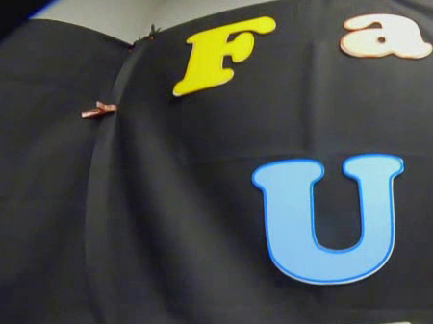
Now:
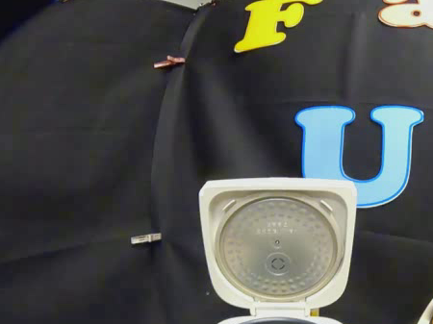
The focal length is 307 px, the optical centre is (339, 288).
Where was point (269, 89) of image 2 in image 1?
[218, 142]
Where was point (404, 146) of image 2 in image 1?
[385, 204]
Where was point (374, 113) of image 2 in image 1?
[347, 166]
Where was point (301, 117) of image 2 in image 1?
[259, 176]
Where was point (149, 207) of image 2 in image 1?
[89, 295]
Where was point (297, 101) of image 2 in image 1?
[253, 156]
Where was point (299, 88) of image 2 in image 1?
[255, 139]
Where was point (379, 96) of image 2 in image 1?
[349, 143]
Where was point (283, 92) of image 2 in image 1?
[235, 145]
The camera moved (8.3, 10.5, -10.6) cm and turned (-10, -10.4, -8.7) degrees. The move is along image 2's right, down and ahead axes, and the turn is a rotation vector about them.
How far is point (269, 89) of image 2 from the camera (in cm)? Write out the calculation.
In image 1: (218, 142)
Lens distortion: too large to triangulate
Depth by eye ~ 69.2 cm
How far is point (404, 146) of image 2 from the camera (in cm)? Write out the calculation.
In image 1: (385, 204)
Lens distortion: too large to triangulate
Depth by eye ~ 65.8 cm
